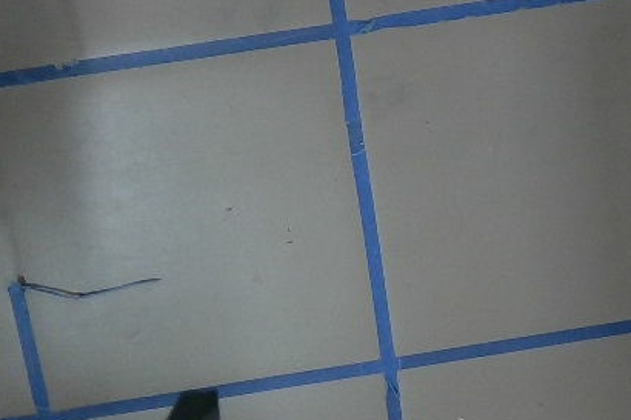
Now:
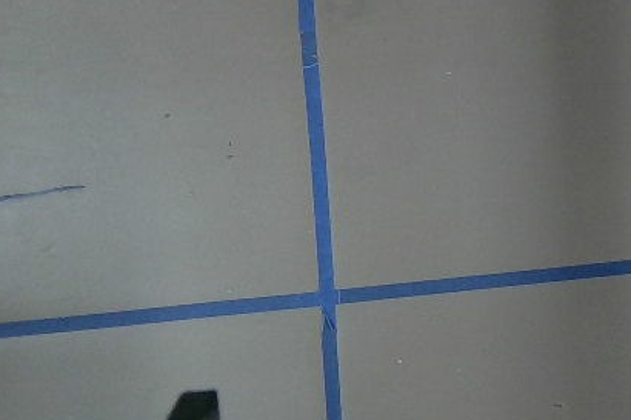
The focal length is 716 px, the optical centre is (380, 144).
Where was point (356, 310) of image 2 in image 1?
[416, 374]
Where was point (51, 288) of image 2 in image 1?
[138, 371]
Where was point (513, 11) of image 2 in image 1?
[550, 85]
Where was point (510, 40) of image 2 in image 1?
[548, 113]
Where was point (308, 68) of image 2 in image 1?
[356, 155]
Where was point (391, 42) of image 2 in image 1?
[433, 124]
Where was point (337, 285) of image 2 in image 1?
[397, 353]
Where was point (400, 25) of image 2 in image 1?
[441, 107]
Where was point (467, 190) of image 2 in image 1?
[515, 257]
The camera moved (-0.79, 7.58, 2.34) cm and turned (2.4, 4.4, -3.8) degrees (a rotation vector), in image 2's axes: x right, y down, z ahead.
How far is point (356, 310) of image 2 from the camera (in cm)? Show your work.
Same point in image 1: (416, 374)
Lens distortion: small
Without the rotation = (416, 374) rotated by (-2.4, -4.4, 3.8) degrees = (345, 408)
Shift in y = 408 - 310 = 98 px
Pixels from centre = 408 - 144 = 264 px
Depth = (focal length * move down - pixels from centre * move ahead) / shift = (716 * 7.58 - 264 * 2.34) / 98 = (5427.28 - 617.76) / 98 = 4809.52 / 98 = 49.1 cm
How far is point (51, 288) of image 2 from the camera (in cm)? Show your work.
Same point in image 1: (138, 371)
Lens distortion: small
Without the rotation = (138, 371) rotated by (-2.4, -4.4, 3.8) degrees = (55, 393)
Shift in y = 393 - 288 = 105 px
Pixels from centre = 393 - 144 = 249 px
Depth = (focal length * move down - pixels from centre * move ahead) / shift = (716 * 7.58 - 249 * 2.34) / 105 = (5427.28 - 582.66) / 105 = 4844.62 / 105 = 46.1 cm
